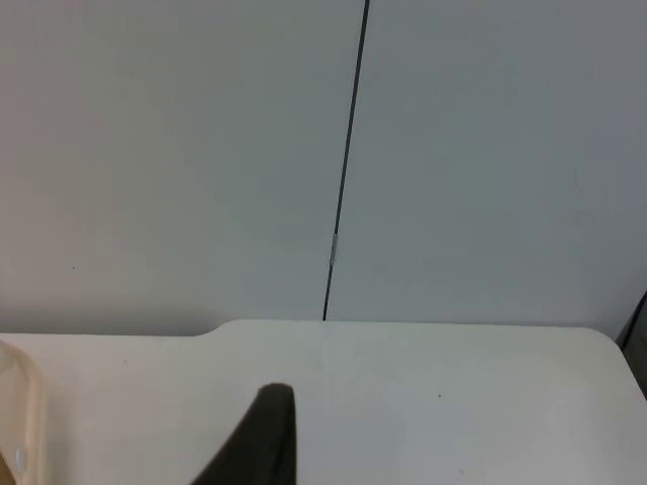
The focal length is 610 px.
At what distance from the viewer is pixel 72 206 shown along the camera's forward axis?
64.8cm

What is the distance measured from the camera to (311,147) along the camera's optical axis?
0.616 meters

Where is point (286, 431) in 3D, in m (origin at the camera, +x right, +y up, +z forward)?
(-0.005, -0.026, 0.092)

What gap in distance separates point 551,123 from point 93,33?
17.06 inches

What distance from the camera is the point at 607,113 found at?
611mm

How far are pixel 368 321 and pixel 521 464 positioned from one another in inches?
9.62

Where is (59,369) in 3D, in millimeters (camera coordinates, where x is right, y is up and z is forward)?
(-294, -122, 694)

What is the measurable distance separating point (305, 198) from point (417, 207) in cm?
12.3

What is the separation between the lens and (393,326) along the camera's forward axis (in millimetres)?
791

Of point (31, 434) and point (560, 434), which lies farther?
point (560, 434)

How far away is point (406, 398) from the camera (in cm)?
70.8

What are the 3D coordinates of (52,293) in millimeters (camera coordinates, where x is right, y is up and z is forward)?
(-317, -39, 730)

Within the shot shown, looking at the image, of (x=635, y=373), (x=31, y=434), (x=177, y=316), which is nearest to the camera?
(x=31, y=434)

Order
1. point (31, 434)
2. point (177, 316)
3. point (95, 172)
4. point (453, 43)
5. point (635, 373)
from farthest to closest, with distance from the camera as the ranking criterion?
1. point (635, 373)
2. point (177, 316)
3. point (95, 172)
4. point (453, 43)
5. point (31, 434)

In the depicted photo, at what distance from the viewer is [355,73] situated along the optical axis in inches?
22.30

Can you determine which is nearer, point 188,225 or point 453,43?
point 453,43

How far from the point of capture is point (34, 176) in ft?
2.037

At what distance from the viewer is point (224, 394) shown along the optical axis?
0.688 metres

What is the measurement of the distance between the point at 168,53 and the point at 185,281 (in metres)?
0.280

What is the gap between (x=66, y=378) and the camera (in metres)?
0.685

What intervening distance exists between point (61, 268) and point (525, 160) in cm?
52.3

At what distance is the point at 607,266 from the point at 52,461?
0.657m

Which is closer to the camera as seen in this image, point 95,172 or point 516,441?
point 95,172
